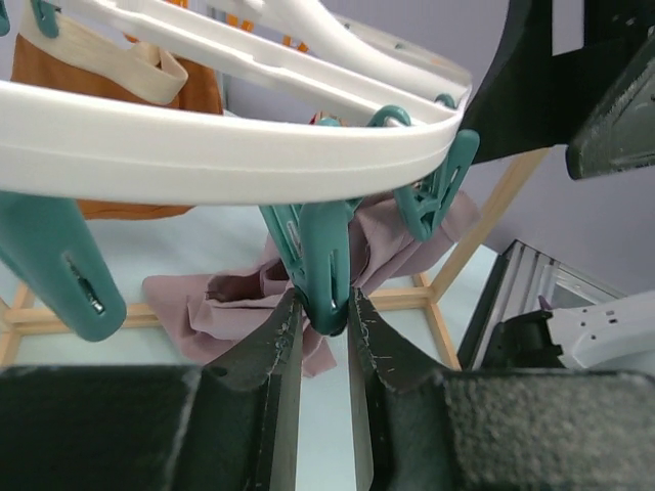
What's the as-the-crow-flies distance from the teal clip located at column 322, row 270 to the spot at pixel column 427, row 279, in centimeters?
Around 57.1 centimeters
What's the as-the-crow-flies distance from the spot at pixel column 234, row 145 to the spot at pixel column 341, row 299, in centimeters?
Around 6.5 centimeters
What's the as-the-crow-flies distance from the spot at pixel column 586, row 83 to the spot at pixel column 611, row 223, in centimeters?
Around 59.1 centimeters
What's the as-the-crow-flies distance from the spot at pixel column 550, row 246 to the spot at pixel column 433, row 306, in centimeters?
Around 30.4 centimeters
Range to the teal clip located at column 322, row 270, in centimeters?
Around 13.2 centimeters
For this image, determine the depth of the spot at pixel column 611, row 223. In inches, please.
Around 26.5 inches
